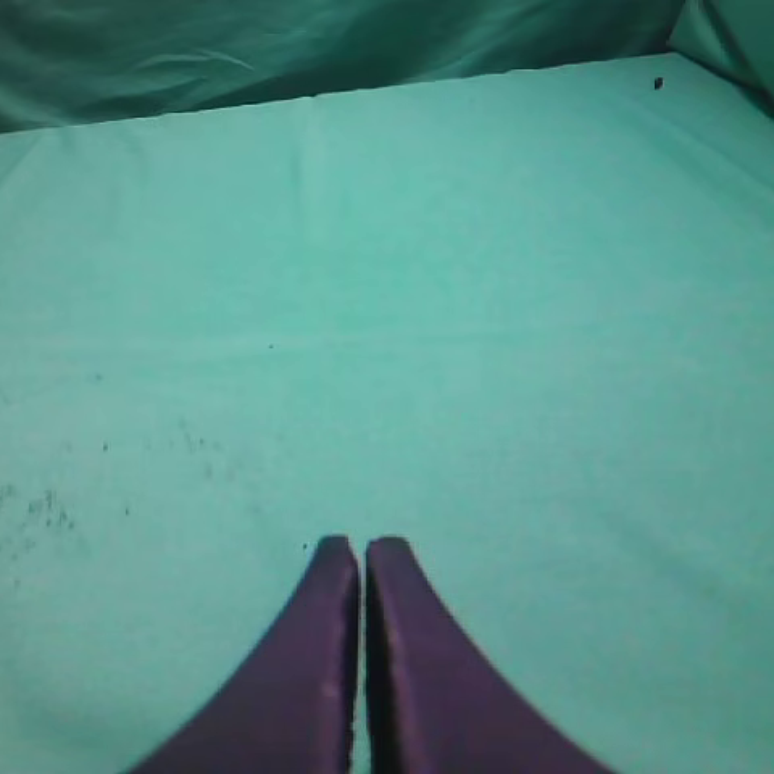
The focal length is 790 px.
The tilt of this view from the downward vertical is 50°.
